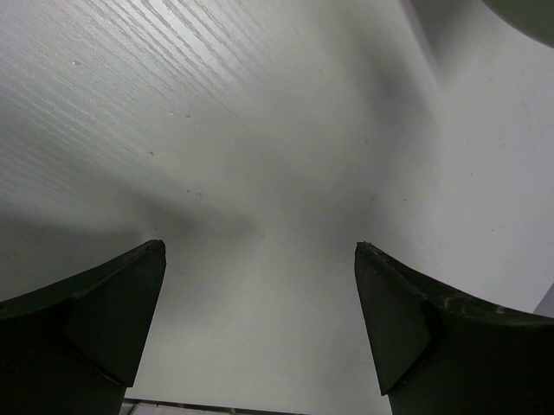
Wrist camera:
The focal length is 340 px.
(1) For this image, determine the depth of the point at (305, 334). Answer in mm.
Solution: 286 millimetres
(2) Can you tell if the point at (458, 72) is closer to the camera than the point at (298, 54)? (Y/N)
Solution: N
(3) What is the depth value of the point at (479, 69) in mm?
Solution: 275 millimetres
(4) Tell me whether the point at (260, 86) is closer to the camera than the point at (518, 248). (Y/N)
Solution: Y
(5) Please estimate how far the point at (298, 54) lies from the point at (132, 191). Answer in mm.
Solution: 113 millimetres
